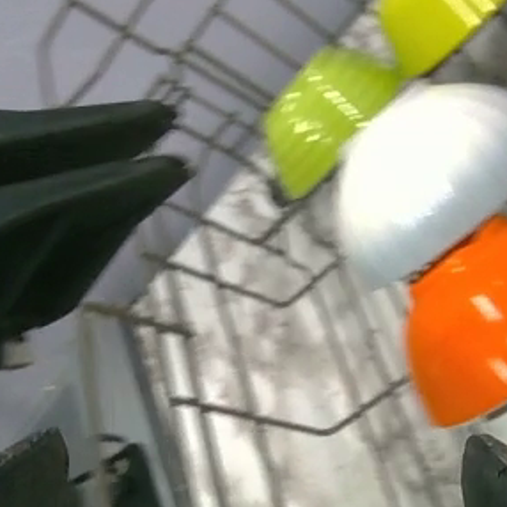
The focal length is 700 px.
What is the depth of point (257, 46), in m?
0.47
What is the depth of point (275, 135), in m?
0.44
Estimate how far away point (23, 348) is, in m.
0.24
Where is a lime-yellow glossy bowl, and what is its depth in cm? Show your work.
Location: (343, 87)
Edge pixels: (274, 168), (370, 56)
Apparent size = √((370 − 274)² + (168 − 56)²) = 148 px
True size ≈ 8.8 cm
Distance = focal length × true size / apparent size = 700 × 8.8 / 148 = 41.6 cm
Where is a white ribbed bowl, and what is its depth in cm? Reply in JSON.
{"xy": [433, 167], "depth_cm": 30.8}
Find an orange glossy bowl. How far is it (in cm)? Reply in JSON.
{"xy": [500, 314], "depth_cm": 27.9}
